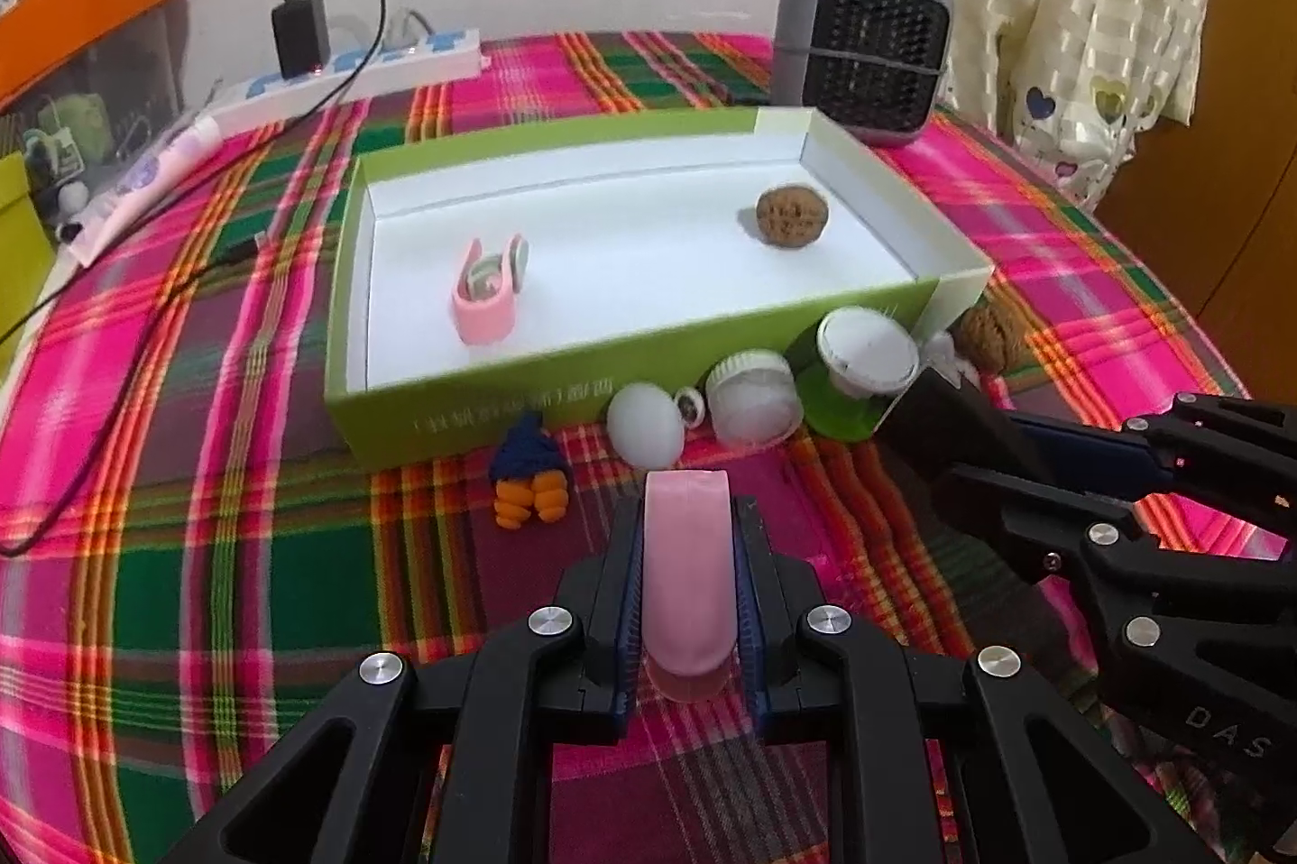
The distance of the green box at (542, 390) from the white lid at (869, 350) is about 10 cm.
The distance of the walnut at (792, 216) from the green cup at (835, 404) is about 9 cm.
The distance of the grey heater at (862, 39) from the small white jar at (756, 395) is about 25 cm.
Comparing the walnut and the white lid, the smaller distance from the camera belongs to the white lid.
The estimated width of the small white jar is 3 cm.
From where the picture was taken, the pink clip is about 18 cm away.
The distance from the camera to the green box comes out to 15 cm.
